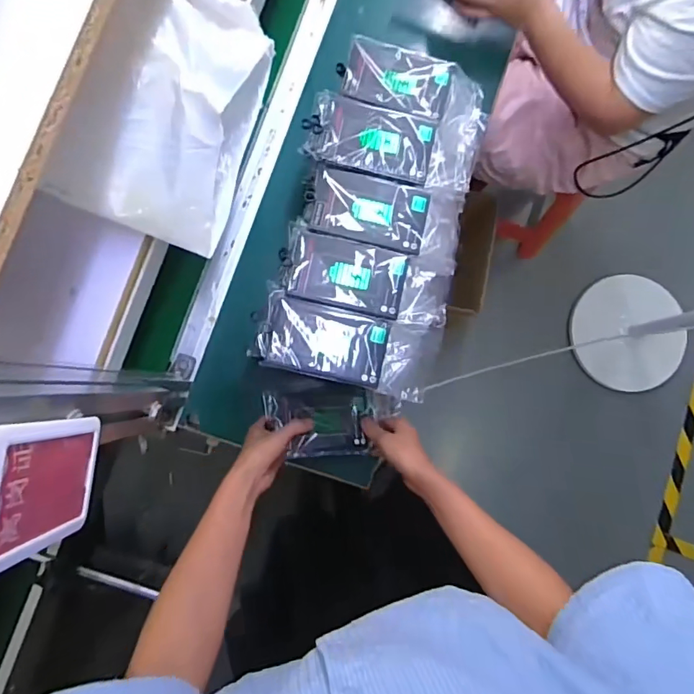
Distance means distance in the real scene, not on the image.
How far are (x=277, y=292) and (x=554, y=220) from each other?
3.417 ft

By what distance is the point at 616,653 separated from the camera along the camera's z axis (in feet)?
1.118

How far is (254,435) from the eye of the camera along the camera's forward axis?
0.643 metres

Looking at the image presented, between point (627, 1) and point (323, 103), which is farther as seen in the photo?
point (627, 1)

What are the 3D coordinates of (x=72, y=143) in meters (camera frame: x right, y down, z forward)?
(-0.234, -0.174, 0.412)

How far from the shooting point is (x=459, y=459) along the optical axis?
164.6 centimetres

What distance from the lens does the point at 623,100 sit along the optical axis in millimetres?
741

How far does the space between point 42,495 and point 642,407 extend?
1.565m

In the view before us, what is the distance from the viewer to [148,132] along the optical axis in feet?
1.366

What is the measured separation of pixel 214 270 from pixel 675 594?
660mm

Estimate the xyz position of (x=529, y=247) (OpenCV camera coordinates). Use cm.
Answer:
(53.6, -29.0, 141.6)

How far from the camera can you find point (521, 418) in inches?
61.62

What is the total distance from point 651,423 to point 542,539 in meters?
0.488

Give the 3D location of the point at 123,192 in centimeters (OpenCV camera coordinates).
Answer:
(-20.3, -14.1, 43.9)

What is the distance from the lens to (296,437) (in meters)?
0.647

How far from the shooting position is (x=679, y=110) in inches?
30.01

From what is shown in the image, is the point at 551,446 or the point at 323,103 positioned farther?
the point at 551,446

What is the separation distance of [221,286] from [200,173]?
1.035 ft

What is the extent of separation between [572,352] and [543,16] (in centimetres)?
98.6

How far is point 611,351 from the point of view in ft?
4.641

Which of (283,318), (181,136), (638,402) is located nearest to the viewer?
(181,136)

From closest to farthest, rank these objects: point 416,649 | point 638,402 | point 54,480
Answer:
1. point 54,480
2. point 416,649
3. point 638,402
